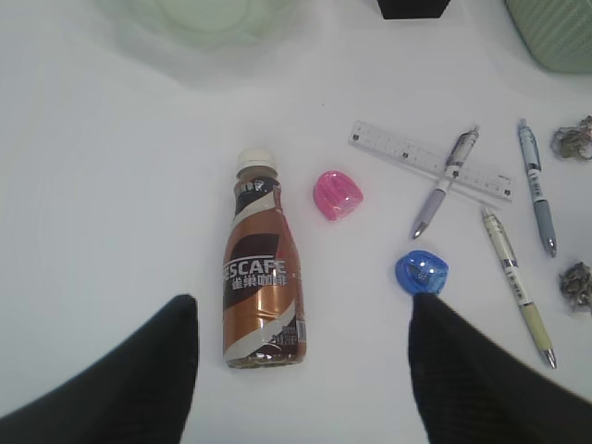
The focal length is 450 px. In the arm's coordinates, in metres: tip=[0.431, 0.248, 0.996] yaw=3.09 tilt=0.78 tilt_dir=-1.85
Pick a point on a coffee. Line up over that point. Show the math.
Coffee: pixel (264, 277)
Spot straight below the gripper: (234, 366)
Error right in the image ≈ 0.014 m
Error up in the image ≈ 0.056 m
Image right, in the arm's axes = (cos(yaw), sin(yaw)) = (cos(3.09), sin(3.09)) = (-0.999, 0.052)
Image up, in the arm's axes = (-sin(yaw), cos(yaw)) = (-0.052, -0.999)
Move = error right · image right + error up · image up = 0.014 · (-0.999, 0.052) + 0.056 · (-0.052, -0.999) = (-0.017, -0.055) m
Goal = tip + move = (0.431, 0.248) + (-0.017, -0.055) = (0.414, 0.193) m
Length of the move = √((-0.017)² + (-0.055)²) = 0.058 m
Lined up to begin with (within 0.02 m)? 0.058 ≥ 0.02, so no
